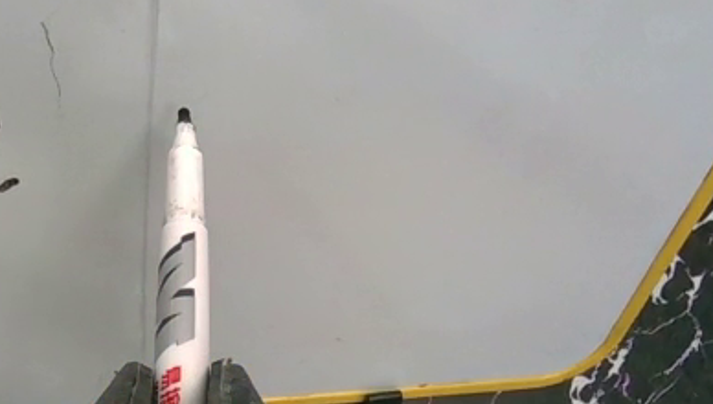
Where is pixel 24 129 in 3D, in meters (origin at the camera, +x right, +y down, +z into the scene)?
(-0.080, -0.018, 0.184)

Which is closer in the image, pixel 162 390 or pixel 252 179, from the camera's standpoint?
pixel 162 390

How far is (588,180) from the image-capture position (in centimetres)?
24.4

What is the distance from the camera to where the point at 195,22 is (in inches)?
7.05

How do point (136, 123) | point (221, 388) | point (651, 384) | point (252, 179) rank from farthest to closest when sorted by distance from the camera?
point (651, 384), point (252, 179), point (136, 123), point (221, 388)

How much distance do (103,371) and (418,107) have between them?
0.426 feet

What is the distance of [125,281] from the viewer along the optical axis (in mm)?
225

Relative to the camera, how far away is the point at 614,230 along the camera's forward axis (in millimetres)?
260

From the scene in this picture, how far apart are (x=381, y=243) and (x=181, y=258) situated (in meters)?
0.099

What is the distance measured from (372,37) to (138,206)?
0.243 feet

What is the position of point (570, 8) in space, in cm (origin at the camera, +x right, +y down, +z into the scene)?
(4.9, -4.5, 20.3)

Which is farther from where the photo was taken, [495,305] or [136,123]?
[495,305]

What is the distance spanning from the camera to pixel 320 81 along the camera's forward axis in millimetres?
198

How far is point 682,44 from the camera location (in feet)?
0.720

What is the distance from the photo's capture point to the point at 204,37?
18.2 centimetres

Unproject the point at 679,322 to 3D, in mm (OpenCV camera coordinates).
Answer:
(141, 55, 377)

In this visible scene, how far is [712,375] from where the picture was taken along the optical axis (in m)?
0.376

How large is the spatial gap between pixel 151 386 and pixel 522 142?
0.440ft

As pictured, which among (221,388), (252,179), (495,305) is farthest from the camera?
(495,305)

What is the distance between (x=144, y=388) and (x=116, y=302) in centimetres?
11.2

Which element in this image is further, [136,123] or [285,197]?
[285,197]

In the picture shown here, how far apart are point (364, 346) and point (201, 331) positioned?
0.440 feet

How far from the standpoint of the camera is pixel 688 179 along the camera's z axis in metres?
0.253
